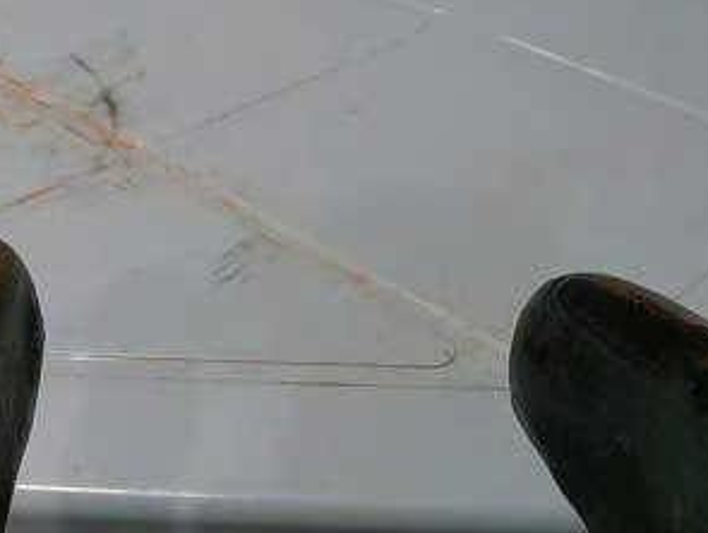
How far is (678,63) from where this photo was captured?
0.976ft

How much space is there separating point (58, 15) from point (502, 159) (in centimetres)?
14.5

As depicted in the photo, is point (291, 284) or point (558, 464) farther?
point (291, 284)

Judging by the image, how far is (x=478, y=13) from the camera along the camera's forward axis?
315mm

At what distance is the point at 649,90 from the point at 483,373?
0.416 ft

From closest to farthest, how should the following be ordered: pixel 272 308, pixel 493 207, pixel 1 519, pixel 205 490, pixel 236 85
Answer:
pixel 1 519, pixel 205 490, pixel 272 308, pixel 493 207, pixel 236 85

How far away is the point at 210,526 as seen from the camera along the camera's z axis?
16.8 centimetres

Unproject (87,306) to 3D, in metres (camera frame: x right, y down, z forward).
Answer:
(-0.056, 0.008, 0.201)

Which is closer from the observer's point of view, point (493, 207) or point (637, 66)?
point (493, 207)

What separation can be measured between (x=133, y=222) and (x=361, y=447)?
8.1 cm

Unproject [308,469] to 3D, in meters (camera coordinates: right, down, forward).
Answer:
(-0.008, 0.036, 0.175)

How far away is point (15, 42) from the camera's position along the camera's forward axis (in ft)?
0.92

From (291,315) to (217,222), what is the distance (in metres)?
0.04

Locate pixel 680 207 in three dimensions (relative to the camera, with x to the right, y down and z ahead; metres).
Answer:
(0.077, -0.014, 0.243)

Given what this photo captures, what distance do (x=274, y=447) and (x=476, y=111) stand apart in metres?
0.13

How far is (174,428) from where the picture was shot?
17.9 cm

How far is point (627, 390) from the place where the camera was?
0.292 ft

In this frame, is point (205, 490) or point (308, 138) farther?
point (308, 138)

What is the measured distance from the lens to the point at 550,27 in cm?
31.0

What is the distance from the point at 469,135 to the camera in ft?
0.86

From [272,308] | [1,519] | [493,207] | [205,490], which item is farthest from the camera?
[493,207]

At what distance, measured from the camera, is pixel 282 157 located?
24.7 cm

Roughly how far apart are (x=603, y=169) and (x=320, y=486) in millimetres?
123
